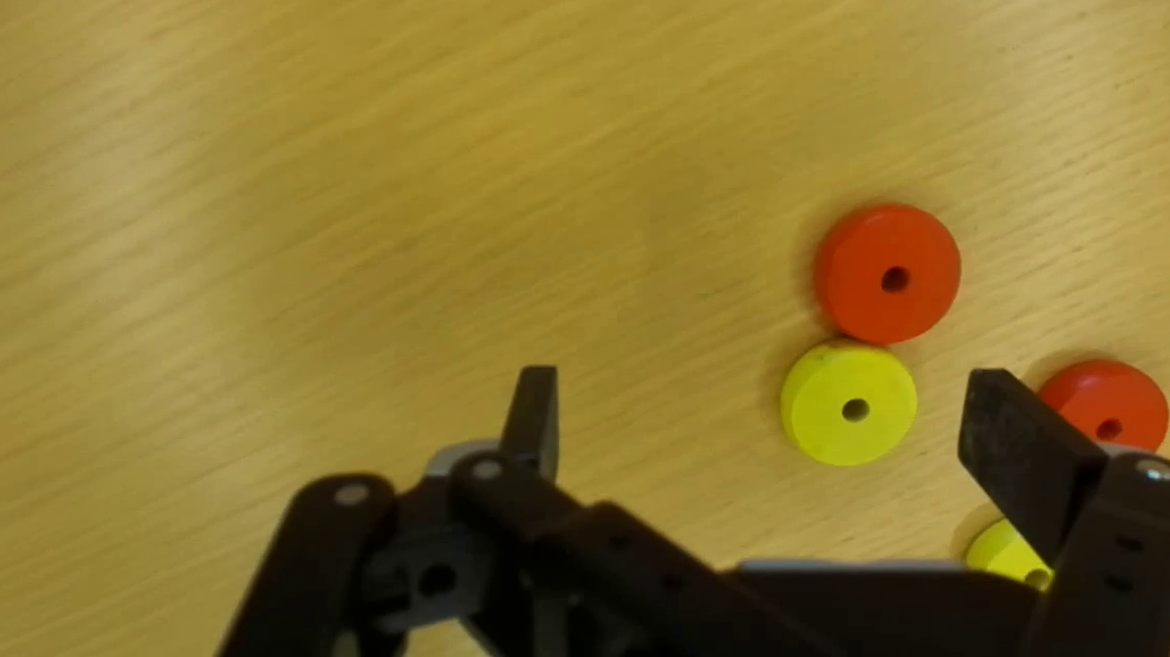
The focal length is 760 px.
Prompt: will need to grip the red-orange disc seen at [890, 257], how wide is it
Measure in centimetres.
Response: 3.7 cm.

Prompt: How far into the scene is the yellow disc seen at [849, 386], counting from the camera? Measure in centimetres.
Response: 20.5 cm.

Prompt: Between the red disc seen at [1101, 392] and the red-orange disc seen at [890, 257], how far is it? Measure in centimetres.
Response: 7.9 cm.

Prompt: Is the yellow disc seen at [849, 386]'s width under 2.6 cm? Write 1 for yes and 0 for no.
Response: 0

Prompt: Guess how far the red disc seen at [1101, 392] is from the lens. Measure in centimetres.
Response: 21.2 cm.

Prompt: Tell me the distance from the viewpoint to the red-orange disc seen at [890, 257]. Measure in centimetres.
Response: 19.1 cm.

